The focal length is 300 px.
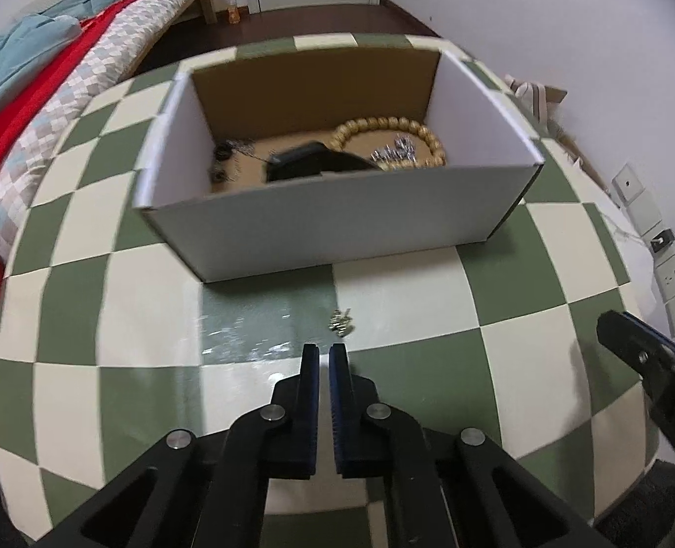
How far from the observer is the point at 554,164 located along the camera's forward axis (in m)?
0.215

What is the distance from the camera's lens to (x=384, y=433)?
2.64 inches

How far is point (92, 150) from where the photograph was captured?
0.712 ft

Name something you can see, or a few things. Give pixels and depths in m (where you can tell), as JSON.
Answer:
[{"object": "gold bead bracelet", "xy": [389, 124]}, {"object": "white cardboard box", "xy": [334, 220], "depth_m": 0.129}]

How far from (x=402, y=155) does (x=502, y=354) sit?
0.482ft

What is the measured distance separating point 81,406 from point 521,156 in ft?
0.939

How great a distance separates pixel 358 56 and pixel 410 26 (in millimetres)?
1833

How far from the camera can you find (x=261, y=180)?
19.1 centimetres

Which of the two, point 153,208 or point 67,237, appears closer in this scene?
point 153,208

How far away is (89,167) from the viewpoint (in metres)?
0.205

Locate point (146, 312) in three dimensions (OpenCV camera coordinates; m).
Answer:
(-0.112, 0.023, 0.151)

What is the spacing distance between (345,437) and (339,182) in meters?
0.084

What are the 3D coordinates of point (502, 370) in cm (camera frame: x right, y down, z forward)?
(9.1, 5.3, 14.3)

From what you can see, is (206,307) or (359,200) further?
(206,307)

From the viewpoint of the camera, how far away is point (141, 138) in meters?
0.218

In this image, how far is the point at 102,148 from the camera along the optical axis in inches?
8.51

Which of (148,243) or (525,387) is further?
(148,243)

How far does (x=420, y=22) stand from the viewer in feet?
4.001
